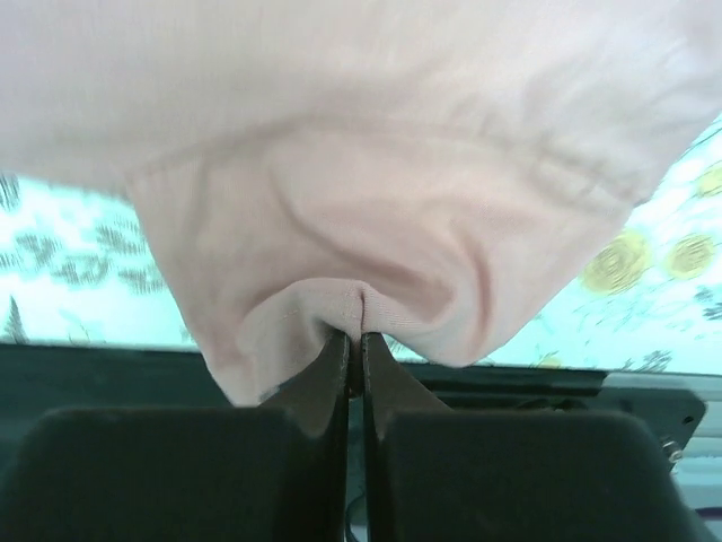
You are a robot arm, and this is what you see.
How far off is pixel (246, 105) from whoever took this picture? It's 16.4 centimetres away.
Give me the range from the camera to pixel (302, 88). 16.3 centimetres, roughly.
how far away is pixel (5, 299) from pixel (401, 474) 22.4 centimetres
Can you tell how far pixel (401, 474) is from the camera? It's roughly 3.2 centimetres from the lens.
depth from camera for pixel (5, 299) Maybe 19.0 centimetres.
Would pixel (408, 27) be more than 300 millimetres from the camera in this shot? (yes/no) No.
